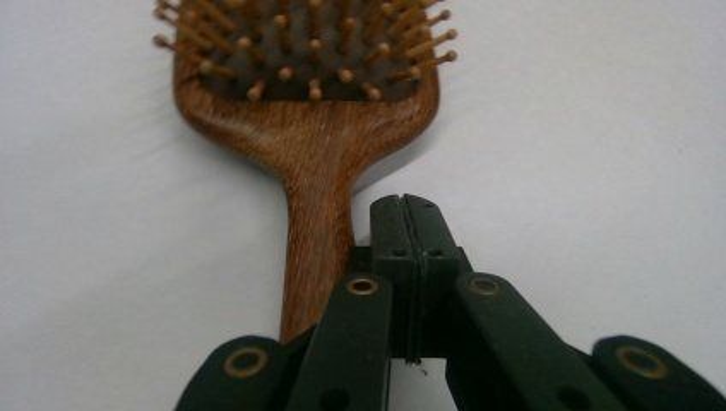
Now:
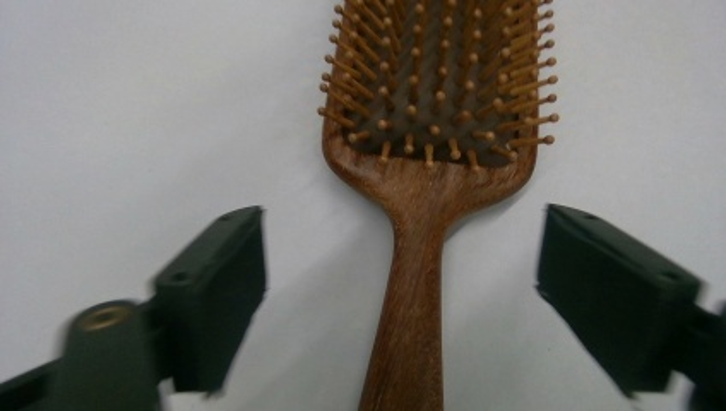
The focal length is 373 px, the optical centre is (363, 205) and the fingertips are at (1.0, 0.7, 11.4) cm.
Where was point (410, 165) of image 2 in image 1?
[293, 107]
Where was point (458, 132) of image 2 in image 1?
[345, 60]
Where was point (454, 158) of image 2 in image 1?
[347, 92]
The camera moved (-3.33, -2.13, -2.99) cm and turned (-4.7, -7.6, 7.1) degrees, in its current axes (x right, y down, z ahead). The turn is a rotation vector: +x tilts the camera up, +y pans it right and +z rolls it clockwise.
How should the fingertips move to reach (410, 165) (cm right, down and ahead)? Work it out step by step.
Match in image 1: (293, 107)
Lens distortion: small
Without the rotation = (293, 107) rotated by (4.7, 7.6, -7.1) degrees = (329, 82)
Disparity in y = 82 − 165 = -83 px
Pixels from centre = 82 − 205 = -123 px
Depth = (focal length × move down − pixels from centre × move ahead) ÷ disparity = (373 × (-2.13) − (-123) × (-2.99)) ÷ (-83) = (-794.49 − 367.77) ÷ (-83) = -1162.26 ÷ (-83) = 14.0 cm
Right of the camera = (x − centre x) × depth ÷ focal length = (410 − 363) × 14.0 ÷ 373 = 1.8 cm
Down from the camera = (y − centre y) × depth ÷ focal length = (165 − 205) × 14.0 ÷ 373 = -1.5 cm
Offset = (right, down, depth) − fingertips = (1.8, -1.5, 14.0) − (1.0, 0.7, 11.4) = (0.8, -2.2, 2.6) cm
If I closed now, would that point be between the fingertips? no
